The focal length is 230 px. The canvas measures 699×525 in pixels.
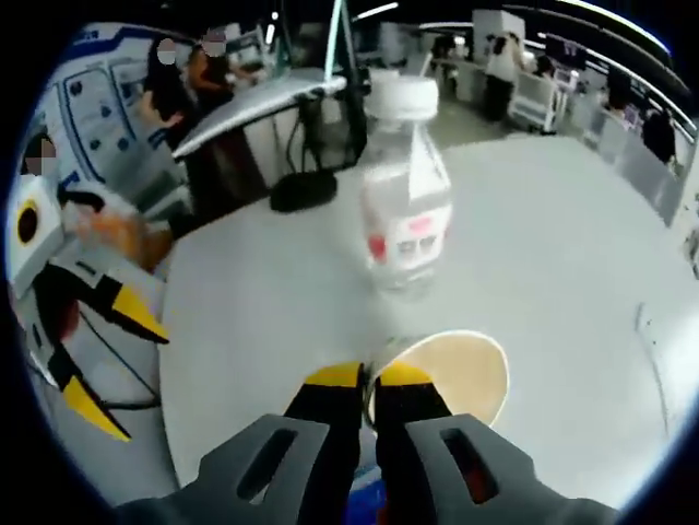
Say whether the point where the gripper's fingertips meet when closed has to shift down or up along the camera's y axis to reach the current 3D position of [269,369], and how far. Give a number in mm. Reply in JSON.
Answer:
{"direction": "down", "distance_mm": 43}

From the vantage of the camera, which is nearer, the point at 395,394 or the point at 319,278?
the point at 395,394

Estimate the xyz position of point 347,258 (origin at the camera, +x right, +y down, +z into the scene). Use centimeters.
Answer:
(-1.4, 0.3, 24.3)

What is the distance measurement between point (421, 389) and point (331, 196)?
26.6 centimetres

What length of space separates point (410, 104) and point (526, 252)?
0.230 m

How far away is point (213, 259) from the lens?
266mm

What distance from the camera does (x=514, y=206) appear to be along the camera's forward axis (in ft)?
0.887

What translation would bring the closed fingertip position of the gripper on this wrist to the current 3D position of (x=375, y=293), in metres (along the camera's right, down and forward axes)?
(0.002, -0.021, 0.086)

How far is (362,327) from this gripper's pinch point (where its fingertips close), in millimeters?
67

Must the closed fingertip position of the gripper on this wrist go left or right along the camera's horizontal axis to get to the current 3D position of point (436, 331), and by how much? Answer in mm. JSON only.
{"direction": "right", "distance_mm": 53}

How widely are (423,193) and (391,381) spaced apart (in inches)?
3.48

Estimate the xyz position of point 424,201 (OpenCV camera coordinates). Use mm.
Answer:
(32, -28, 113)

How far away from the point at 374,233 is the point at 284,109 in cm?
24.2

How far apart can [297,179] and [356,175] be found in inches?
3.62

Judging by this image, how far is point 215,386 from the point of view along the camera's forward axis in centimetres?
16.2

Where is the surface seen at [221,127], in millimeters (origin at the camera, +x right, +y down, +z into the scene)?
(-180, -166, 225)

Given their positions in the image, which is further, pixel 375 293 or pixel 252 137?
pixel 252 137

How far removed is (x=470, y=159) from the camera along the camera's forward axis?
0.356m

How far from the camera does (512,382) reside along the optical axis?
0.465 feet

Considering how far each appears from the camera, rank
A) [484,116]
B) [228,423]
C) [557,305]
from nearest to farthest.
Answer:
[228,423]
[557,305]
[484,116]

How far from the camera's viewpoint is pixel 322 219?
286 mm

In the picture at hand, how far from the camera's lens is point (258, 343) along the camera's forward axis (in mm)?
190

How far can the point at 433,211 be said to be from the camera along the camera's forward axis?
11.7cm

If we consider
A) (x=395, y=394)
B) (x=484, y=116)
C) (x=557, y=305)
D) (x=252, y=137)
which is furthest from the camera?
(x=484, y=116)

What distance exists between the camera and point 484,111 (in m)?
2.550

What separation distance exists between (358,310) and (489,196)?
0.243 meters

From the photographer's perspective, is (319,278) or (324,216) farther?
(324,216)
